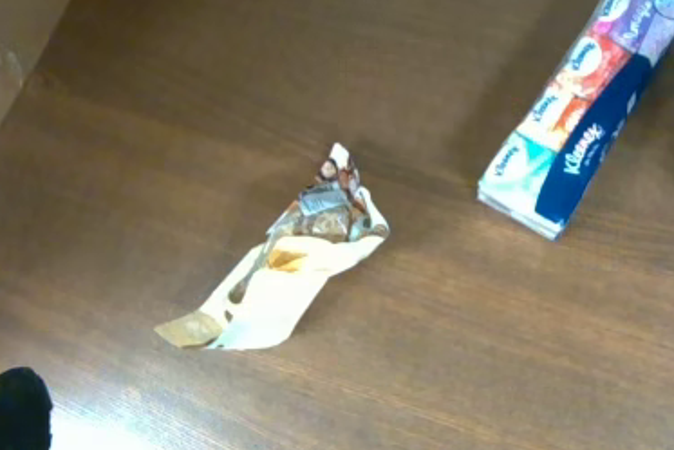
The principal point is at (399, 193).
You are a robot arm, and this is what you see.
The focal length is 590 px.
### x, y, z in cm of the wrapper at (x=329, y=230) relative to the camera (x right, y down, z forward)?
(-5.2, 2.8, 45.1)

